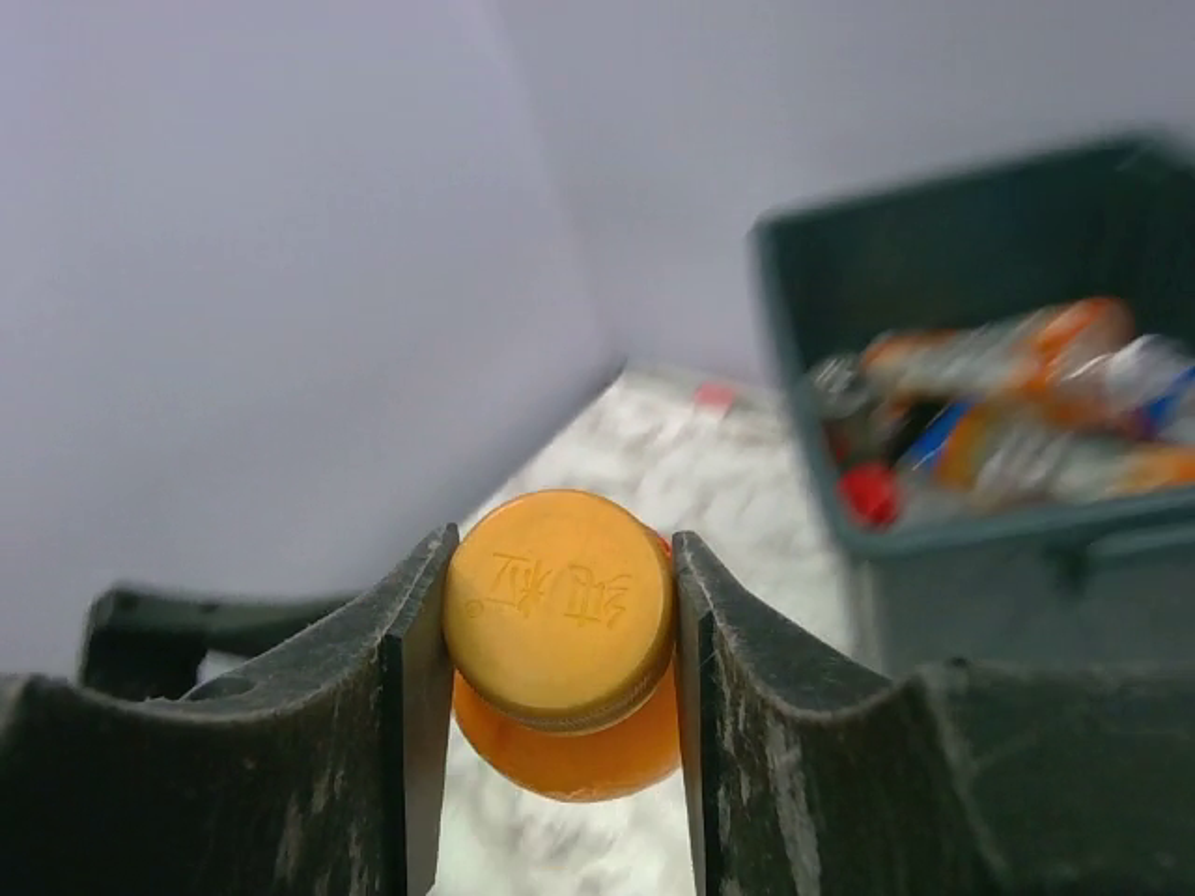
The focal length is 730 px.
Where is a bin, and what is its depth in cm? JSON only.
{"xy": [1042, 587], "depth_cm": 31.8}
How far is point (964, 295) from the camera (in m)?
0.542
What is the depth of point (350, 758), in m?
0.077
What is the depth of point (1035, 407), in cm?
40.4
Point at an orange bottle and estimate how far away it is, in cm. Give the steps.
Location: (557, 588)
Opposite edges: (449, 649), (673, 643)
Apparent size = √((673 - 449)² + (649 - 643)²) = 224 px
Physical size ≈ 3.6 cm
Depth = focal length · physical size / apparent size = 730 · 3.6 / 224 = 11.7 cm
